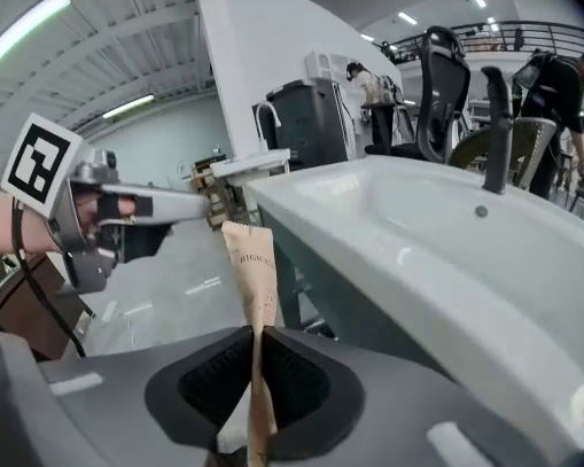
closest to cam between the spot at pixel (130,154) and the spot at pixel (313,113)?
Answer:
spot at pixel (313,113)
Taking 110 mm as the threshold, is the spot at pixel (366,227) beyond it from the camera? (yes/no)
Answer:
Yes
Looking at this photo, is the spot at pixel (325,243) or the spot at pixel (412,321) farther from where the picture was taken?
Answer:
spot at pixel (325,243)
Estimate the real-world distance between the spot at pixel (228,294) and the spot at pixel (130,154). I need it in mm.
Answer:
5118
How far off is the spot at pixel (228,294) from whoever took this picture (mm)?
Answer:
1145
